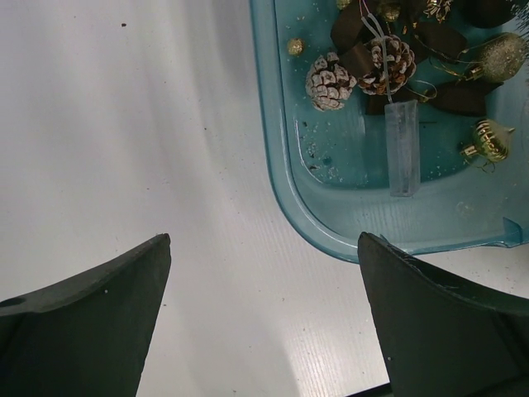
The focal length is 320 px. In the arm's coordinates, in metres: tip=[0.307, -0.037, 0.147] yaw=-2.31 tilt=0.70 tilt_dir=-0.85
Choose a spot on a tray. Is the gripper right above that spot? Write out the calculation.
Tray: pixel (266, 124)
Where the gripper would land: (249, 191)
Gap right in the image ≈ 0.007 m
Gap up in the image ≈ 0.053 m
Image right, in the arm's axes = (cos(yaw), sin(yaw)) = (cos(-2.31), sin(-2.31)) = (-0.674, -0.739)
Image up, in the arm's axes = (-sin(yaw), cos(yaw)) = (0.739, -0.674)
Move = gap right × image right + gap up × image up = 0.007 × (-0.674, -0.739) + 0.053 × (0.739, -0.674) = (0.034, -0.041) m
Goal = tip + move = (0.307, -0.037) + (0.034, -0.041) = (0.341, -0.078) m
Length of the move = √(0.034² + (-0.041)²) = 0.053 m
Lined up (within 0.02 m)? 0.053 ≥ 0.02, so no
